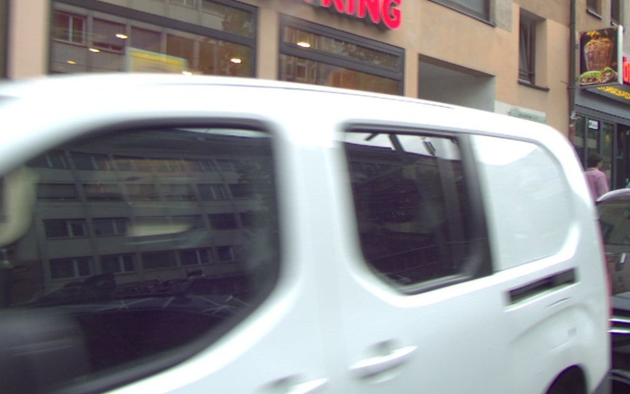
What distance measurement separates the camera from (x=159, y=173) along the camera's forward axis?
1.33 m

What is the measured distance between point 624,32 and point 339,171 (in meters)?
11.2

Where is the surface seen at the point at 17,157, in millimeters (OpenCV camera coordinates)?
(-500, -63, 1006)

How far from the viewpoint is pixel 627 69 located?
42.8ft

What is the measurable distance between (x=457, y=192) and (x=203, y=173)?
1.03 metres

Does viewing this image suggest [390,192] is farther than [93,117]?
Yes

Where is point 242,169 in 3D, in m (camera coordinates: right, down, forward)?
(-0.18, -0.06, 1.48)

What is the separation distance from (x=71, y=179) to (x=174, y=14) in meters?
0.47

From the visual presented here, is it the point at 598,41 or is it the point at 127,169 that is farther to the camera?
the point at 598,41

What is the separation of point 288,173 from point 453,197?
0.76 meters

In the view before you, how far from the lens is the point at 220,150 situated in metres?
1.44

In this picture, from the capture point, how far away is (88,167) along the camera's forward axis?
46.3 inches

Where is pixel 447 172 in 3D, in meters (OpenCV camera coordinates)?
(0.45, -0.08, 2.16)

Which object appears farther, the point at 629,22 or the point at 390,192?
the point at 629,22

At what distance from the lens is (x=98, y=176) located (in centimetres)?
120

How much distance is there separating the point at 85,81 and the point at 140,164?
0.21 metres

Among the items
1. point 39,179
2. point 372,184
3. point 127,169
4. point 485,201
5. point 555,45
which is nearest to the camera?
point 39,179

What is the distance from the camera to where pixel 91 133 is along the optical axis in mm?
1184

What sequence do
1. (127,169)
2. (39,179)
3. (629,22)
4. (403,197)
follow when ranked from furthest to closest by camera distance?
1. (629,22)
2. (403,197)
3. (127,169)
4. (39,179)

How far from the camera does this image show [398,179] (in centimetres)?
193

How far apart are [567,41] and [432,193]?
10.5 metres

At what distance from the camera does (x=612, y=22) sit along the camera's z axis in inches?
512

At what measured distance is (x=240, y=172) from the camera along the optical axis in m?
1.47
